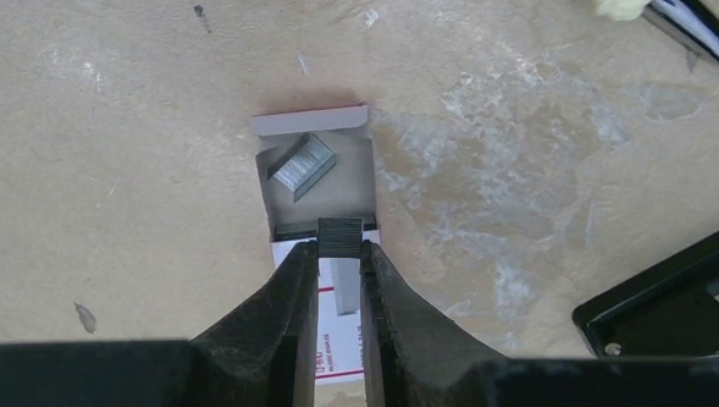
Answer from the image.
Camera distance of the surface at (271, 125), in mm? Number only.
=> 163
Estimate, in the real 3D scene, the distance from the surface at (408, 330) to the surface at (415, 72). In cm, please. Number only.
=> 10.6
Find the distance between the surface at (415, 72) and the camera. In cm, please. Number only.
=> 17.0
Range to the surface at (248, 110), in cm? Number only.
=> 17.0
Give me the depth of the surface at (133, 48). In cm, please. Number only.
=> 15.7
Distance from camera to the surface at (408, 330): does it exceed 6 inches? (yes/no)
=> No
